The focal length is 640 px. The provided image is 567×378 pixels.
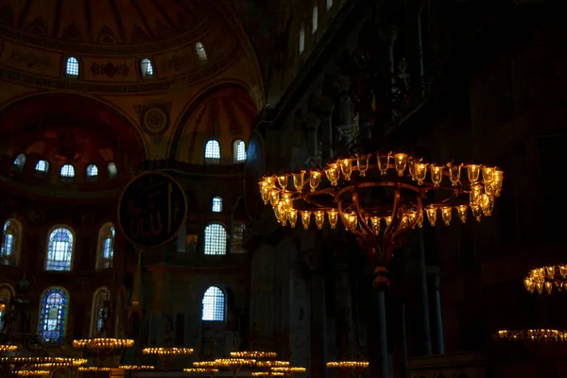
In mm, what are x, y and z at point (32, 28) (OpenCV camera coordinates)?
(-9609, -6135, 24469)

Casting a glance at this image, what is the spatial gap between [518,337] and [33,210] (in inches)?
950

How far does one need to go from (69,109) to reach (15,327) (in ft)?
29.8

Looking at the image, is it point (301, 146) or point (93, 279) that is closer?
point (301, 146)

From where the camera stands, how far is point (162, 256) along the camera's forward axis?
80.1 feet

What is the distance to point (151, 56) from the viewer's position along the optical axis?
2553cm

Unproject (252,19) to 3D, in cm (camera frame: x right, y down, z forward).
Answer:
(-103, -566, 2133)

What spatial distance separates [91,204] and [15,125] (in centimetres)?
475

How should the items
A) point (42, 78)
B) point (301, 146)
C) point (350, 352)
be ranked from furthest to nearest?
point (42, 78)
point (301, 146)
point (350, 352)

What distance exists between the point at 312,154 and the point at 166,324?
9.36m

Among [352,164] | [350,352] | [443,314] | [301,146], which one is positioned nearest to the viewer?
[352,164]

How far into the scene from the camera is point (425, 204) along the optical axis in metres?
8.35

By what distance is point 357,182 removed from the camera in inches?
299

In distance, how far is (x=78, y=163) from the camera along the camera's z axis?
93.2 feet

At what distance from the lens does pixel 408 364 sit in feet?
28.9

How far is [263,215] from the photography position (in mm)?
20344

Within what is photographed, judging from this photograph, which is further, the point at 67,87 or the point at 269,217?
the point at 67,87

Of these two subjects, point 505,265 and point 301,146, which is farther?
point 301,146

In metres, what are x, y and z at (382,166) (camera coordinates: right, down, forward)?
(1.12, -0.25, 7.22)

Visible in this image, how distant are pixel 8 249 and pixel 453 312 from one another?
22.5 meters

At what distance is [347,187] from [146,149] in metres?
19.3

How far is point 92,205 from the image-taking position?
28188 mm

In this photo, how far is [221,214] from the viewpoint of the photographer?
2641 cm
